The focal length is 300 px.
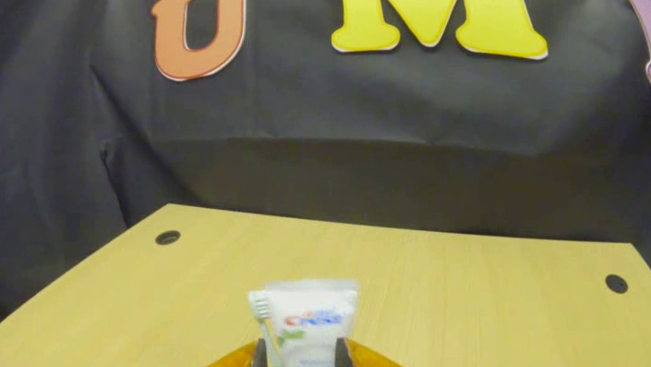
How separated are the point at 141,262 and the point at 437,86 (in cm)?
63.1

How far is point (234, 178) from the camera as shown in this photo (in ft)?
2.109

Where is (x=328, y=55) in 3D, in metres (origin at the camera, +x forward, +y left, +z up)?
(0.499, -0.009, 0.266)

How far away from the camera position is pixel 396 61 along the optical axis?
464mm

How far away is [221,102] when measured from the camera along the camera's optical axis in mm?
604

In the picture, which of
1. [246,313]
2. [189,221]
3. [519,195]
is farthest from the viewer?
[189,221]

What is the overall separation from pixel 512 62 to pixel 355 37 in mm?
281

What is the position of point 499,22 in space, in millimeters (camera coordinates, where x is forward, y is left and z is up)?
(374, -303, 324)

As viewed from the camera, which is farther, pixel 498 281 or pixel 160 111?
pixel 160 111

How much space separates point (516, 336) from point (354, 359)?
294 millimetres

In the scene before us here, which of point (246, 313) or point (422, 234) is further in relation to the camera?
point (422, 234)

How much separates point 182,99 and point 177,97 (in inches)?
0.75

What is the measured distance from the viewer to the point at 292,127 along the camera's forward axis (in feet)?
1.838

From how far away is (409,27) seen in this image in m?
0.432

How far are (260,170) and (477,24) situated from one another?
0.538m

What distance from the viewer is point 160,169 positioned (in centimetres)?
72.4

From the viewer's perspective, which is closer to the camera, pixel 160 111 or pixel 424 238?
pixel 424 238

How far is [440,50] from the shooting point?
430 mm

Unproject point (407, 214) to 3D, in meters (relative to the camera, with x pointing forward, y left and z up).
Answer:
(0.539, -0.155, -0.064)

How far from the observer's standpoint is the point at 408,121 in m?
0.484

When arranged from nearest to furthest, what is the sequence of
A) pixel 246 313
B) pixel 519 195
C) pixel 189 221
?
1. pixel 246 313
2. pixel 519 195
3. pixel 189 221

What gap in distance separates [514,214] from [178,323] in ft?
1.923

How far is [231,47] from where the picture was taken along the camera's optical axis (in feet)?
1.858
